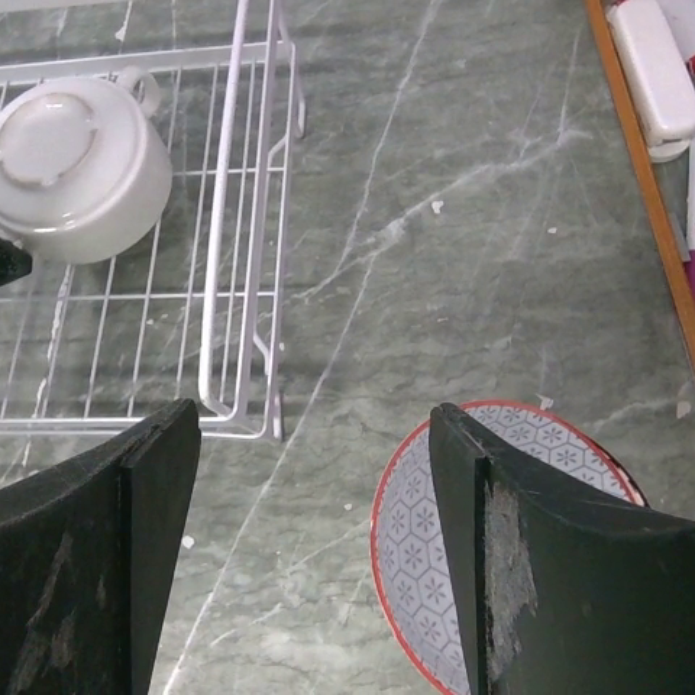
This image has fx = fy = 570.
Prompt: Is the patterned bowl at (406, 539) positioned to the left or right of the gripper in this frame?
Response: Right

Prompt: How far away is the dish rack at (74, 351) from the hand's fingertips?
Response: Approx. 0.29 m

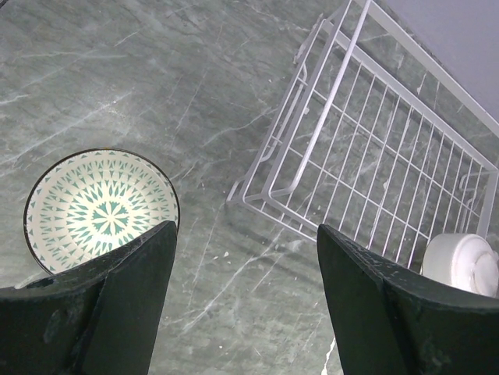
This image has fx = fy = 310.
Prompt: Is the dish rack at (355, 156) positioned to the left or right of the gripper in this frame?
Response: Right

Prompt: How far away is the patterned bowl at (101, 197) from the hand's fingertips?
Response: Approx. 0.20 m

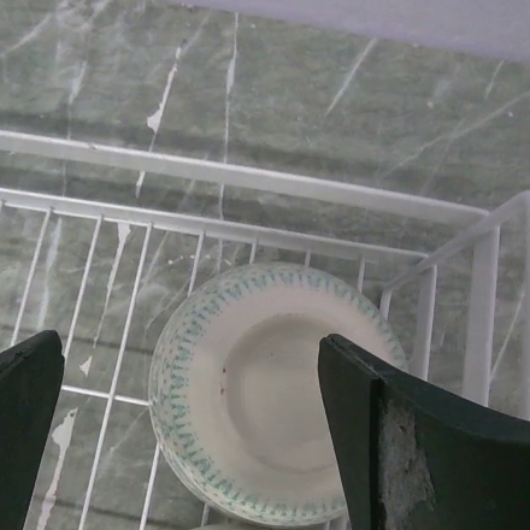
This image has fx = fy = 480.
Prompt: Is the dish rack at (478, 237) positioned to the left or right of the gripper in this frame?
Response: Right

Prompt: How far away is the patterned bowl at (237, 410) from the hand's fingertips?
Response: Approx. 0.03 m

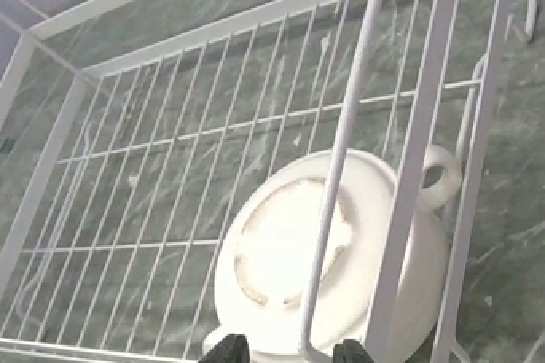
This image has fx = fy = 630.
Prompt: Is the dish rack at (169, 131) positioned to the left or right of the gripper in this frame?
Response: Left

